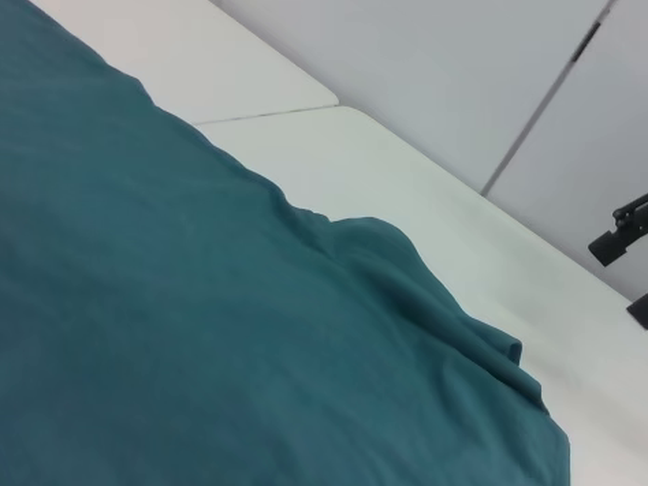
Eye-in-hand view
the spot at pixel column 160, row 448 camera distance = 36.1 cm
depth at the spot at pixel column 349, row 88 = 93.2 cm
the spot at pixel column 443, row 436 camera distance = 46.9 cm
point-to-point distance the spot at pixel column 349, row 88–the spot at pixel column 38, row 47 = 38.1 cm
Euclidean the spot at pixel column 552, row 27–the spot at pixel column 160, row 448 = 61.1 cm
